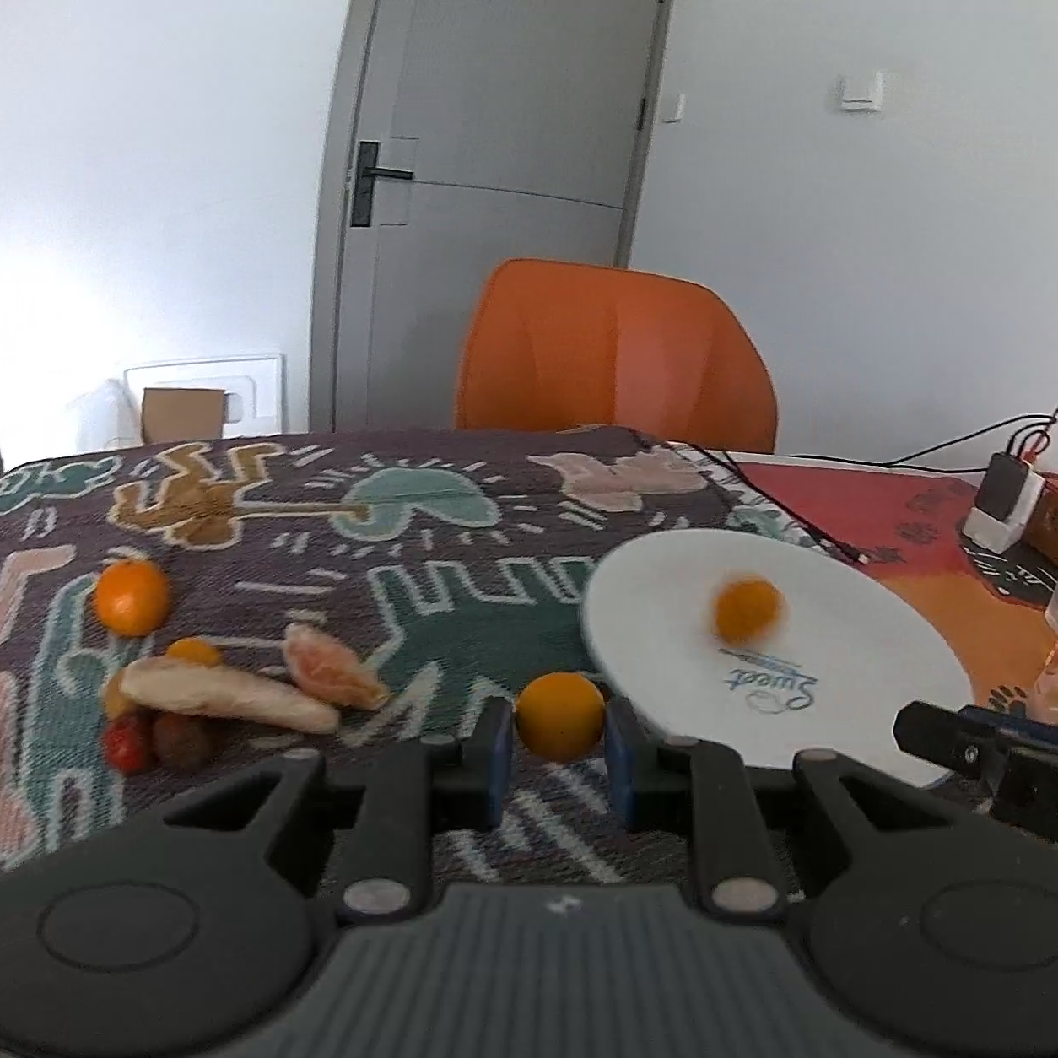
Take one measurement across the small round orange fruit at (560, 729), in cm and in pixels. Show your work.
Actual size ≈ 2.0 cm
Opposite edges: (560, 672), (560, 763)
Size in the image = 763 - 672 = 91 px
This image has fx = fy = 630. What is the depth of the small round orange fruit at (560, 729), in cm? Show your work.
Depth = focal length * actual size / size in the image = 630 * 2.0 / 91 = 13.8 cm
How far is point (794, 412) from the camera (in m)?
1.170
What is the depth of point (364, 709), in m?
0.240
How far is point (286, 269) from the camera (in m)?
1.384
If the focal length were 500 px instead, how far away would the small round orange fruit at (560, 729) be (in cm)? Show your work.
Depth = focal length * actual size / size in the image = 500 * 2.0 / 91 = 11.0 cm
